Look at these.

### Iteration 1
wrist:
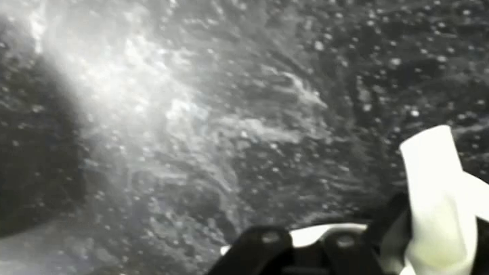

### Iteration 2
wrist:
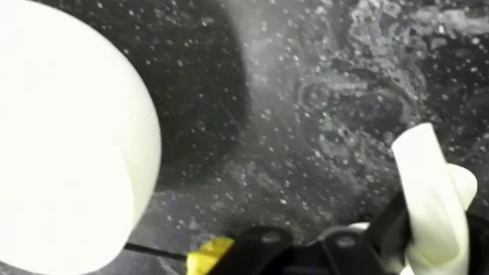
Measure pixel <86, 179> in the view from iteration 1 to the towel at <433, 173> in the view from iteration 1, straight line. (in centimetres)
14.3cm
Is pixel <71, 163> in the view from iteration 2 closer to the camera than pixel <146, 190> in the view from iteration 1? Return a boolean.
true
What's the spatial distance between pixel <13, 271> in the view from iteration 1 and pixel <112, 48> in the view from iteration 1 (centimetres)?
13.5cm
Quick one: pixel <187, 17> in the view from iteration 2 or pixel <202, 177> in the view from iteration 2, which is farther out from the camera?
pixel <202, 177> in the view from iteration 2
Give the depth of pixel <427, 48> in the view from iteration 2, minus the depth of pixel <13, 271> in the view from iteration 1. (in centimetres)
-9.7cm
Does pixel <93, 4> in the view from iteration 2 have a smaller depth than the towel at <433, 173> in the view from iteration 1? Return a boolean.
false
